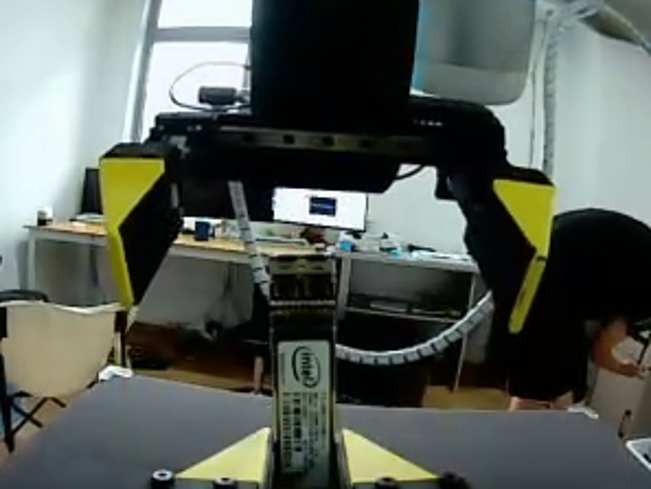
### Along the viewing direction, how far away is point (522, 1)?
It's about 27.3 centimetres away.

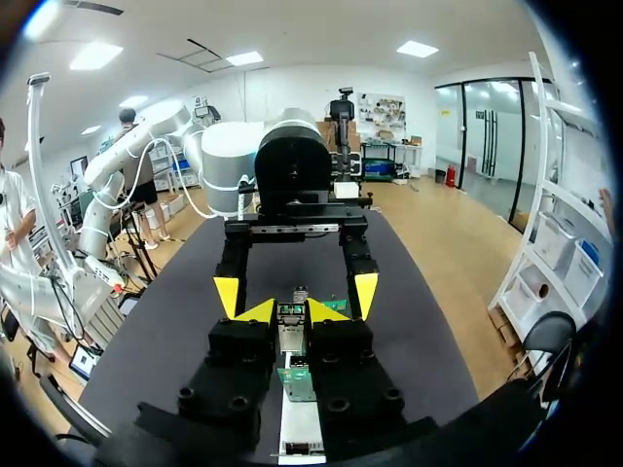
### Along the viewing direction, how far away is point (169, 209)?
It's about 281.5 centimetres away.

